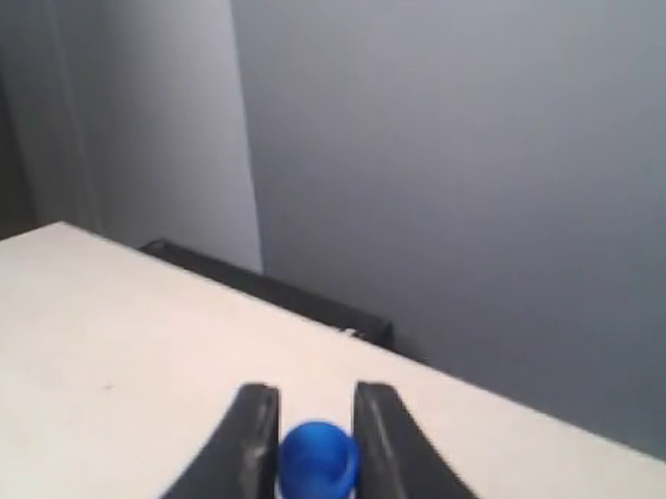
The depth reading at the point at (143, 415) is 61.2 centimeters.
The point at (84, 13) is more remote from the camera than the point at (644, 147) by 70.6 centimeters.
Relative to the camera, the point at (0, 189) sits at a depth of 192.8 centimeters.
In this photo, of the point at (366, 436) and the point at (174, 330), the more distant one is the point at (174, 330).
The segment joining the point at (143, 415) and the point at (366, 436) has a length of 55.2 centimeters.
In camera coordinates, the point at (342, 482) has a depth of 11.0 centimeters.
